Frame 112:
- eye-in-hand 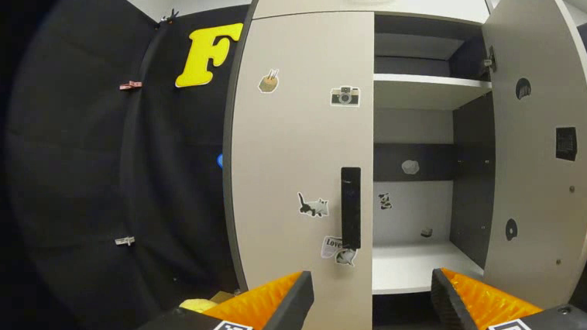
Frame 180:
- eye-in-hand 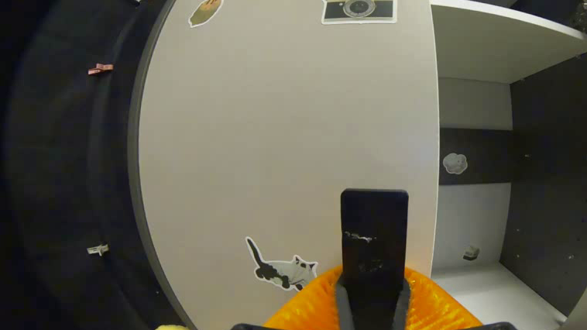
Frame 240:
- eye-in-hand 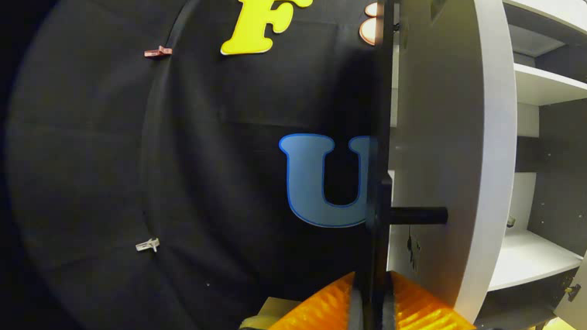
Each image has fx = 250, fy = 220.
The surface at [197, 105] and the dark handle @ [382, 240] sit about 802 millimeters from each other.
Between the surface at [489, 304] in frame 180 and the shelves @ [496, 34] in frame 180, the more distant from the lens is the surface at [489, 304] in frame 180.
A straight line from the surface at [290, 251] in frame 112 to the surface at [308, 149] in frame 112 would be 214 millimeters long.
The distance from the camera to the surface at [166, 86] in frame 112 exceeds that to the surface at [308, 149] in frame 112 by 514 millimeters.
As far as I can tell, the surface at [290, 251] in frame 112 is 440 millimeters from the camera.
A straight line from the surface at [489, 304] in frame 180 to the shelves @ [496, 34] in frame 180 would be 473 millimeters long.
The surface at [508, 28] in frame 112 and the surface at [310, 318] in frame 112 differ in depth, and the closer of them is the surface at [508, 28] in frame 112.
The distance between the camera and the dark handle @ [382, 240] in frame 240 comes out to 103 millimeters.
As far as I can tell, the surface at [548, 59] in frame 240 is 353 millimeters from the camera.
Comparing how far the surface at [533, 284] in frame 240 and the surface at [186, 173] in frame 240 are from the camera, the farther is the surface at [186, 173] in frame 240.
